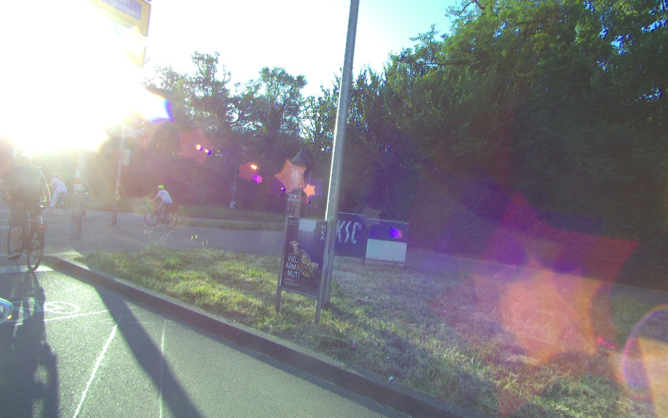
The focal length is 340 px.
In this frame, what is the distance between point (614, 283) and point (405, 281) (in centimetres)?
1011

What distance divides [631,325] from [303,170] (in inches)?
753

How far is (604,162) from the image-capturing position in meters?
11.7

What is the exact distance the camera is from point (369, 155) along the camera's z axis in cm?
1684

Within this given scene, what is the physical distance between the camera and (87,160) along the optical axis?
35.4 meters

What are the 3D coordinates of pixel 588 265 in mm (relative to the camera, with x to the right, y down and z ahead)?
(9565, 1707, 12972)

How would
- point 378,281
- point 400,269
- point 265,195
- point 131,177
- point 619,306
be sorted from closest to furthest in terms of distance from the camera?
point 378,281, point 619,306, point 400,269, point 131,177, point 265,195

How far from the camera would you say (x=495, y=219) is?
15077 mm

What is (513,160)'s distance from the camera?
14.5 meters

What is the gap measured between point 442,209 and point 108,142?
117 ft

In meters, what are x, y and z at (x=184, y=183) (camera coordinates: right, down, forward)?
(-18.96, -4.22, 43.16)

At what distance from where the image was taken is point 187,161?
40549 mm

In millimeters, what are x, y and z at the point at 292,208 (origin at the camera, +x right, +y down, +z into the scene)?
(-2867, -653, 22767)

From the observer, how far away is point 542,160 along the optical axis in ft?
44.1

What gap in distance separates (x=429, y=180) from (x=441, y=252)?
3.37 meters

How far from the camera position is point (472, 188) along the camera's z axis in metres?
14.7

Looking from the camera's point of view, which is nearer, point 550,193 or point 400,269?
point 400,269

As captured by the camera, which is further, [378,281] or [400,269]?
[400,269]

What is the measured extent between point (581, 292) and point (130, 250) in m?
11.1

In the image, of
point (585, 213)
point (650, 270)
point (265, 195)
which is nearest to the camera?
point (650, 270)

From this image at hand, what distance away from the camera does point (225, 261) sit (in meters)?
7.70

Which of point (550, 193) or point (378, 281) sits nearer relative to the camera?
point (378, 281)

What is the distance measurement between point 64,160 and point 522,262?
132 feet
